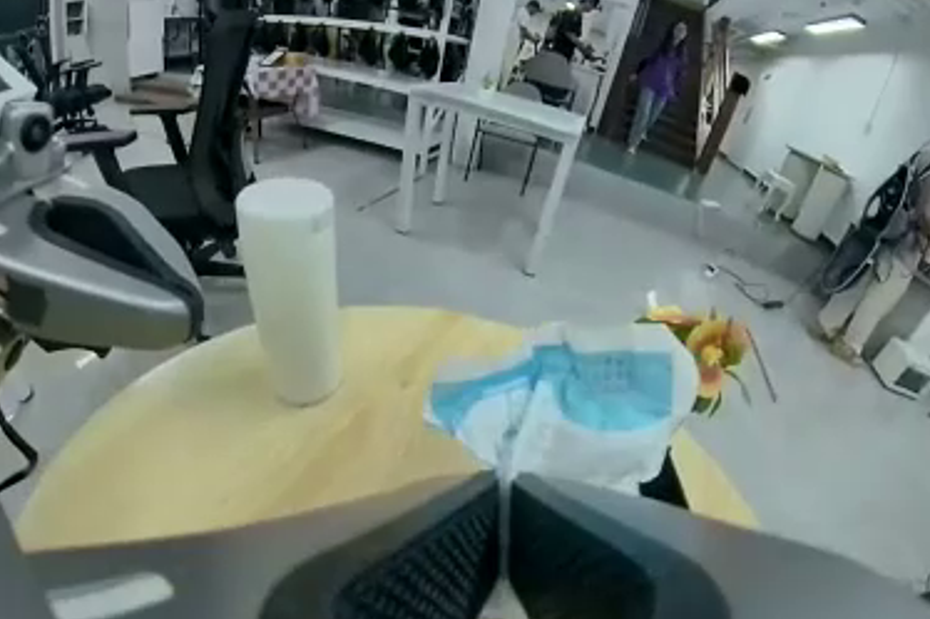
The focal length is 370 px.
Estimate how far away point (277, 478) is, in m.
0.23
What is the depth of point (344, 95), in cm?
311.6
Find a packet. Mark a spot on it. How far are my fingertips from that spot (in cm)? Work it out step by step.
Where the fingertips would meet: pixel (487, 471), depth ≈ 10.7 cm
Packet: pixel (565, 398), depth ≈ 11.8 cm
Ahead = object depth - fingertip depth = 11.8 - 10.7 = 1.1 cm
Right of the fingertips ≈ 2.5 cm
Down from the fingertips ≈ -1.9 cm
Total distance = √(ahead² + right² + down²) = √(1.1² + 2.5² + (-1.9)²) = 3.3 cm
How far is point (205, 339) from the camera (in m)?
1.06
